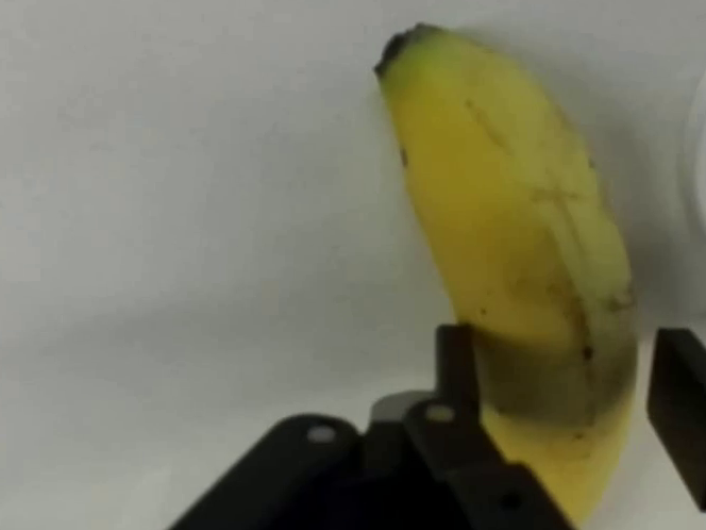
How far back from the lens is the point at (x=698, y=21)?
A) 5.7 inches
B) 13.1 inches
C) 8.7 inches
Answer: A
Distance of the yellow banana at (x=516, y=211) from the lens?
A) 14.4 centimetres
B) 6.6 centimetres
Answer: A
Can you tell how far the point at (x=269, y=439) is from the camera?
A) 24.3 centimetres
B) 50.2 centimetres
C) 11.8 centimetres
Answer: C
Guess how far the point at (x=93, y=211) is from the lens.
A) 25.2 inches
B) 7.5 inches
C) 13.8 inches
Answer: B
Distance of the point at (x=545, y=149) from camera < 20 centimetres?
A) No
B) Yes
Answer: B
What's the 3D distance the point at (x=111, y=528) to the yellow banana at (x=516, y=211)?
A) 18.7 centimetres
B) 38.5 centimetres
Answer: A
